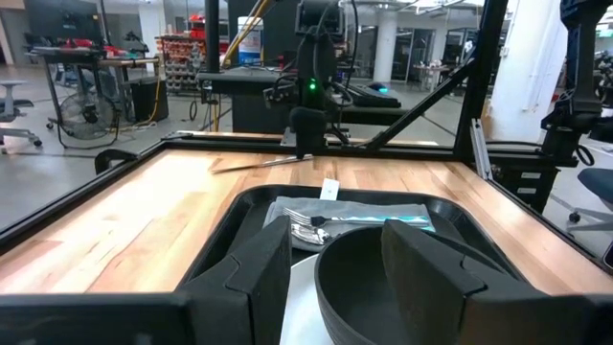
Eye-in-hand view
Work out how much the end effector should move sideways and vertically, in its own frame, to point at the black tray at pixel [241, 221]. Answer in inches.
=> 5 in left, 7 in down
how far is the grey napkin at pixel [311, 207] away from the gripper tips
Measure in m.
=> 0.38 m
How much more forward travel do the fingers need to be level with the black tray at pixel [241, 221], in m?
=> 0.33 m
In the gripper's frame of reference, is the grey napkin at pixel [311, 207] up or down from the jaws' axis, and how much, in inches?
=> 6 in down
